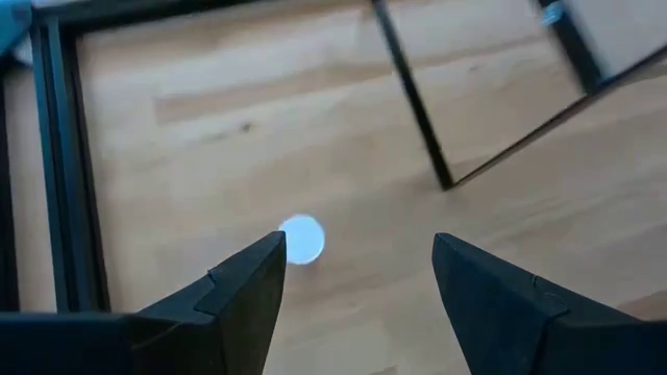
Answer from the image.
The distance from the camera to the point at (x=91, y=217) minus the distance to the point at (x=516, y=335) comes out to 0.164 m.
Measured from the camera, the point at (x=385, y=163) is 0.263 m away.
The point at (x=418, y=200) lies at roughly 0.257 m from the camera.
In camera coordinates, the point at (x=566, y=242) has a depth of 0.255 m.
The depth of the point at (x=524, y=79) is 0.289 m.
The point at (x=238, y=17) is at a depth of 0.287 m.
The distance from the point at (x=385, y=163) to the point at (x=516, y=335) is 0.201 m.
